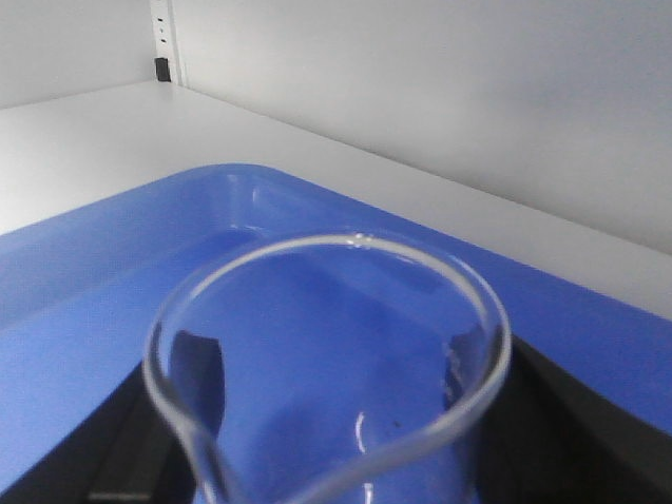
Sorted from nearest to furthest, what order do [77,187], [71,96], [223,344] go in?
[223,344] → [77,187] → [71,96]

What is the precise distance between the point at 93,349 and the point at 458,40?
0.859 ft

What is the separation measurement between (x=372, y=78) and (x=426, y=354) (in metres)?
0.228

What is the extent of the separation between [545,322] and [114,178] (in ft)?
0.898

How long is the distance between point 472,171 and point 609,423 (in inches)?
11.40

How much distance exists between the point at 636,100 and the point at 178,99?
1.230 ft

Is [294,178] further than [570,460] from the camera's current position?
Yes

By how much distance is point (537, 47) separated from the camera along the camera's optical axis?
0.288 m

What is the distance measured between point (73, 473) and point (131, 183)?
11.58 inches

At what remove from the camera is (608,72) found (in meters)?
0.270

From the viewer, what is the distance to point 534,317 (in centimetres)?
20.1

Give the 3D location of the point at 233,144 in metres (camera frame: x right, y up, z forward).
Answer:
(-0.077, 0.081, 0.392)

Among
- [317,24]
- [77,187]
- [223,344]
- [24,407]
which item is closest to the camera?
[223,344]

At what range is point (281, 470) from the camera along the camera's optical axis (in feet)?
0.550

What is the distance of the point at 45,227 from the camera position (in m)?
0.217

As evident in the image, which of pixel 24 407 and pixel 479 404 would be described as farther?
pixel 24 407

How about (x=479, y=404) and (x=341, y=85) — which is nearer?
(x=479, y=404)

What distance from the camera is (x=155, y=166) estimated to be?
358 millimetres

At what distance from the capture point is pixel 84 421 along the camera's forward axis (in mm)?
80

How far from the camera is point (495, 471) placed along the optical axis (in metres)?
0.084

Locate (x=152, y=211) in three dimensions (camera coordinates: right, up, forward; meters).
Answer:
(-0.085, 0.019, 0.244)

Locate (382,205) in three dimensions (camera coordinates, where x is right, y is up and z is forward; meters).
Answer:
(0.028, 0.028, 0.315)

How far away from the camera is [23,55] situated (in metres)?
0.445
